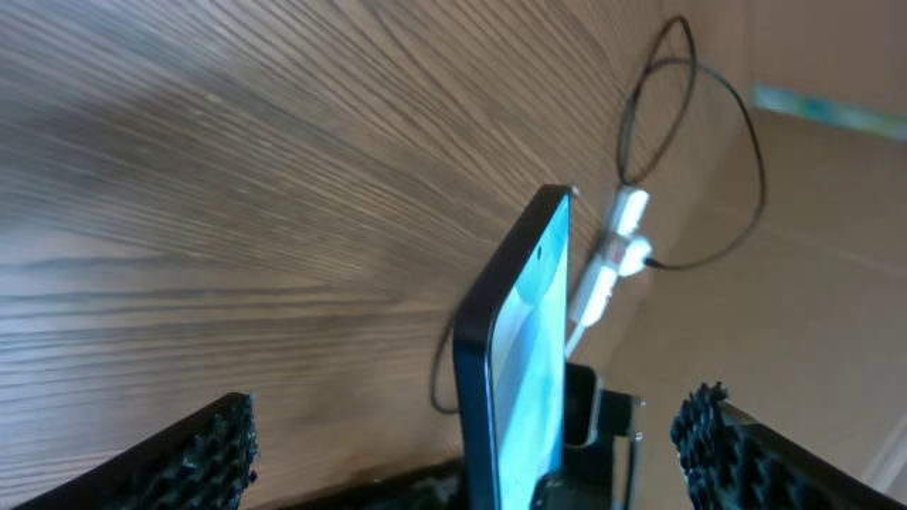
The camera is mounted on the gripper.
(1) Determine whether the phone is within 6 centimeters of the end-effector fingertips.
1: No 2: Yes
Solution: 2
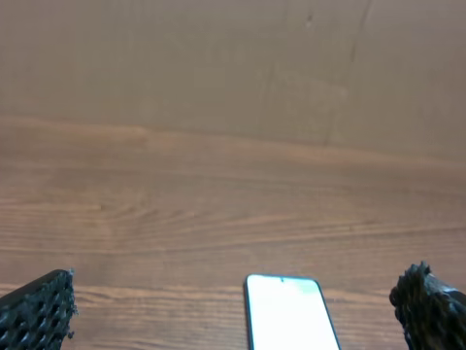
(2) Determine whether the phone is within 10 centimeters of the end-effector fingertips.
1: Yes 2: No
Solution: 2
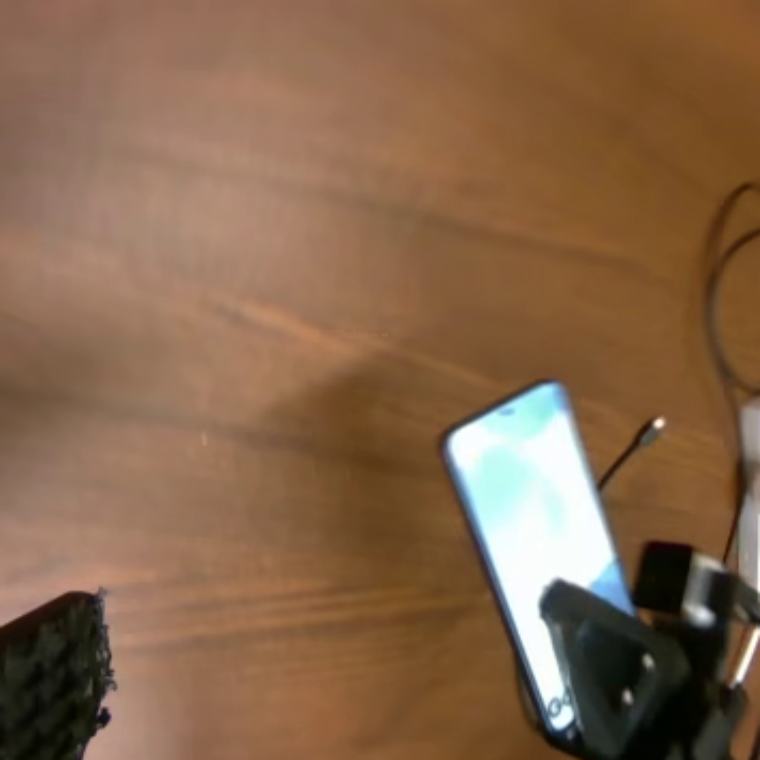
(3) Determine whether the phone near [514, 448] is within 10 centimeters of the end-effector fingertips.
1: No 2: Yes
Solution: 1
